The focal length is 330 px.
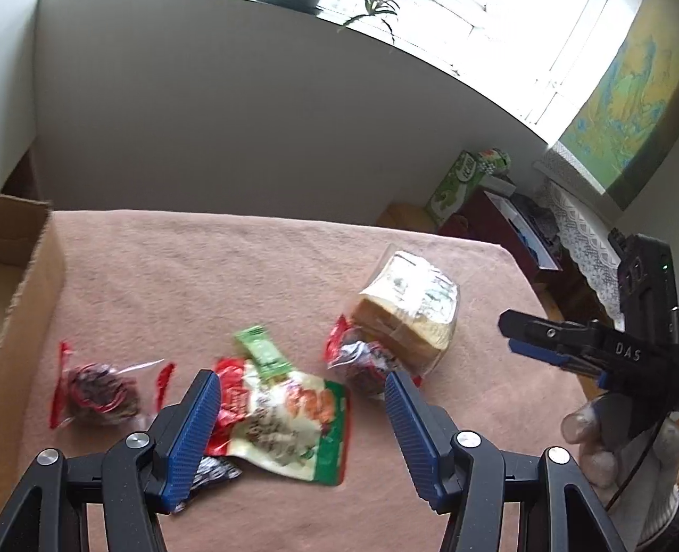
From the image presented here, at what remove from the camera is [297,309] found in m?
0.258

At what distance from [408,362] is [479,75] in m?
1.902

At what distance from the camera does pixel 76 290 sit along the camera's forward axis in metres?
0.181

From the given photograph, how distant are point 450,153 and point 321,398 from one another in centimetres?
87.7

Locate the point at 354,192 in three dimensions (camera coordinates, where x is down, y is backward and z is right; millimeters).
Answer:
(-231, -893, 45)

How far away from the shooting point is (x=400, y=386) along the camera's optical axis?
0.104 meters

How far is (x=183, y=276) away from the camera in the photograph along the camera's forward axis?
23.1cm

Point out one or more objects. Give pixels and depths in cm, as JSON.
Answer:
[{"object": "small green candy", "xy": [264, 349], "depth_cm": 21.5}, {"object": "cardboard box", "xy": [22, 320], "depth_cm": 11.2}, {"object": "red packet", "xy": [230, 400], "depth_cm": 18.0}, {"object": "bagged bread loaf", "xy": [408, 306], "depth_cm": 25.0}]

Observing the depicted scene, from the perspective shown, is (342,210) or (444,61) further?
(444,61)

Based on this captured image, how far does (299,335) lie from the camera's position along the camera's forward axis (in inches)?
9.60

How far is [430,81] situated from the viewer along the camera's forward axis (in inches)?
26.56

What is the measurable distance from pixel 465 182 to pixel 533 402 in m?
0.730

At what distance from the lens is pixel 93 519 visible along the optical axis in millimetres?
100

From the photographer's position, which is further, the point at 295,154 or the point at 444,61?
the point at 444,61

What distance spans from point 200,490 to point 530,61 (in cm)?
230.8

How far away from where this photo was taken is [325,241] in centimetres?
32.6

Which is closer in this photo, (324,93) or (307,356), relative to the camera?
(307,356)

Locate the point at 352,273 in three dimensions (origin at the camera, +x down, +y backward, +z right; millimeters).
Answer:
(-2, -312, 12)
